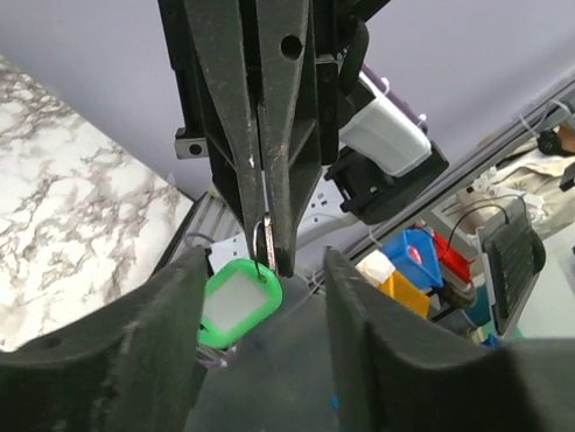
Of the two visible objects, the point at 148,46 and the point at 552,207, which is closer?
the point at 148,46

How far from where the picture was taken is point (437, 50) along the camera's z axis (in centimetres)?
69.7

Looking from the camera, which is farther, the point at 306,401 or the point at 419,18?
the point at 306,401

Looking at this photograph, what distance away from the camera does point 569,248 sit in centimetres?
266.6

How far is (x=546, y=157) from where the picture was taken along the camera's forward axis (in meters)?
1.621

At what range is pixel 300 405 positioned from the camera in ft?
2.540

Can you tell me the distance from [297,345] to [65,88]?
645 mm

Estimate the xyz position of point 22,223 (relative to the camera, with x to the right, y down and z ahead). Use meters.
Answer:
(-0.366, 0.010, 0.624)

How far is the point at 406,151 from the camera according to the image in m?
0.473

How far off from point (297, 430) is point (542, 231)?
1.185 meters

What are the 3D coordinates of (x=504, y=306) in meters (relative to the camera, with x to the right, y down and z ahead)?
(0.333, 0.139, 0.705)

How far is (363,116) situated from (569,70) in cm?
48.3

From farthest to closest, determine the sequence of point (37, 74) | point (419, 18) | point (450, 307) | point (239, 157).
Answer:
point (450, 307)
point (37, 74)
point (419, 18)
point (239, 157)

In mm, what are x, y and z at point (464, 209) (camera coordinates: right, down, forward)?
(358, -13, 923)

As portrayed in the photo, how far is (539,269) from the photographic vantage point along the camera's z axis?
0.989m

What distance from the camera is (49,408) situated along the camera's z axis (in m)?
0.053

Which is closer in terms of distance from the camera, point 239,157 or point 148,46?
point 239,157

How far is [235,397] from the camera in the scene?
0.697m

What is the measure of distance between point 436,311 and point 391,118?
176.9 cm

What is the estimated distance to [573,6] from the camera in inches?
24.90

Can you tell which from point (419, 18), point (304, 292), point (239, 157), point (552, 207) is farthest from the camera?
point (552, 207)

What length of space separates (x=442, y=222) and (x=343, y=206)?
1.373 feet

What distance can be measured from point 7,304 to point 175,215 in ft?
1.092
